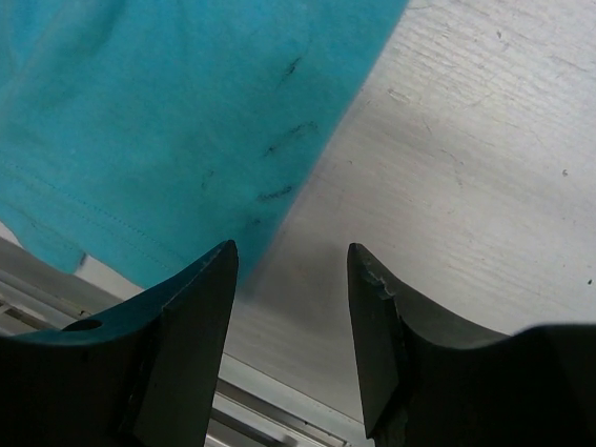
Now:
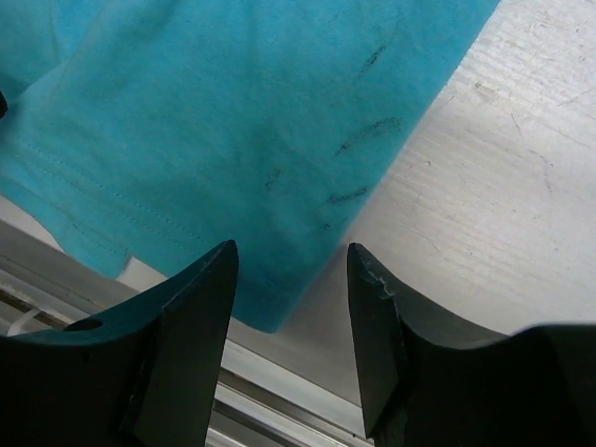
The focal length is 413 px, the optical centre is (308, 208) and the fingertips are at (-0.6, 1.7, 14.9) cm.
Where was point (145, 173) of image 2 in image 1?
[92, 175]
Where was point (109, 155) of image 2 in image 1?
[60, 159]
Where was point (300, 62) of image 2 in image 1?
[226, 73]
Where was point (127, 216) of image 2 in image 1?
[78, 215]
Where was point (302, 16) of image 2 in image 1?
[226, 31]
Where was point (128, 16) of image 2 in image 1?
[69, 34]
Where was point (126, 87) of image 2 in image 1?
[72, 97]
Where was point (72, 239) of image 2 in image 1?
[30, 236]
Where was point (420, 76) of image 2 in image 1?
[334, 84]
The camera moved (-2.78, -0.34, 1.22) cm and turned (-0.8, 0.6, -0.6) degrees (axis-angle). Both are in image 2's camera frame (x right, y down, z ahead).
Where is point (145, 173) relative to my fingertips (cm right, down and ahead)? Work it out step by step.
Match in image 1: (92, 175)
Lens distortion: small
Without the rotation = (92, 175) rotated by (0.8, -0.6, 0.6) degrees = (87, 167)
Shift in x = 87 - 145 = -58 px
Pixels from centre = 87 - 308 = -221 px
Depth = (focal length × move right - pixels from centre × move ahead) / shift = (413 × (-2.78) - (-221) × 1.22) / (-58) = (-1148.14 - (-269.62)) / (-58) = -878.52 / (-58) = 15.1 cm
Right of the camera = (x - centre x) × depth / focal length = (145 - 308) × 15.1 / 413 = -6.0 cm
Down from the camera = (y - centre y) × depth / focal length = (173 - 208) × 15.1 / 413 = -1.3 cm
From the fingertips = (right, down, depth) - fingertips = (-6.0, -1.3, 15.1) - (-0.6, 1.7, 14.9) = (-5.4, -3.0, 0.2) cm
Between the fingers? no
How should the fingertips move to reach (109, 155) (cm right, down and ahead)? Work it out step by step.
Match in image 1: (60, 159)
Lens distortion: small
Without the rotation = (60, 159) rotated by (0.8, -0.6, 0.6) degrees = (54, 150)
Shift in x = 54 - 109 = -55 px
Pixels from centre = 54 - 308 = -254 px
Depth = (focal length × move right - pixels from centre × move ahead) / shift = (413 × (-2.78) - (-254) × 1.22) / (-55) = (-1148.14 - (-309.88)) / (-55) = -838.26 / (-55) = 15.2 cm
Right of the camera = (x - centre x) × depth / focal length = (109 - 308) × 15.2 / 413 = -7.3 cm
Down from the camera = (y - centre y) × depth / focal length = (155 - 208) × 15.2 / 413 = -2.0 cm
From the fingertips = (right, down, depth) - fingertips = (-7.3, -2.0, 15.2) - (-0.6, 1.7, 14.9) = (-6.7, -3.7, 0.3) cm
Between the fingers? no
